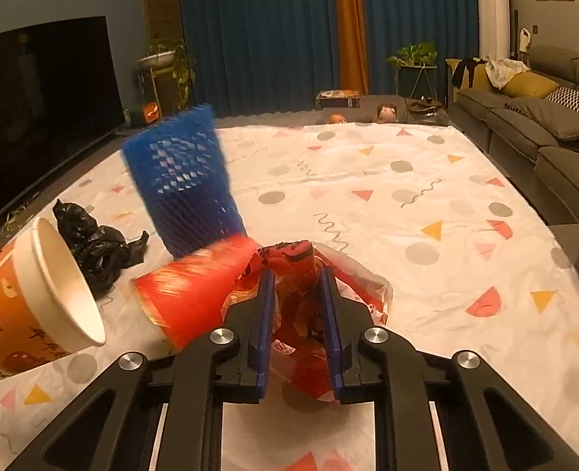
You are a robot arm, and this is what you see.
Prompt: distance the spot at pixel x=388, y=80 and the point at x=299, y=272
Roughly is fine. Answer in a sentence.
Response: From the spot at pixel x=388, y=80 to the point at x=299, y=272 it is 3.3 m.

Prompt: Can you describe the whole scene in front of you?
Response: A table with a pale cloth patterned with spots and triangles holds a cluster of items, including a crumpled red piece, a blue piece, a crumpled black bundle and an orange rounded object at the left edge. Black gripper fingers reach in from the bottom of the view. Behind the table are a dark screen, blue curtains, potted plants and a grey sofa with cushions.

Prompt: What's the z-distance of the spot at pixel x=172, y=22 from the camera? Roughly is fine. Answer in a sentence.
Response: In this image, the depth of the spot at pixel x=172, y=22 is roughly 2.5 m.

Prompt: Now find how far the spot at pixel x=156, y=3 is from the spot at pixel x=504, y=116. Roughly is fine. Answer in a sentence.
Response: A string stretched from the spot at pixel x=504, y=116 to the spot at pixel x=156, y=3 would measure 3.2 m.

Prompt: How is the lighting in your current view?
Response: Fairly bright and even indoor light.

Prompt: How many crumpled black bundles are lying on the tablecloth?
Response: There is one crumpled black bundle on the tablecloth.

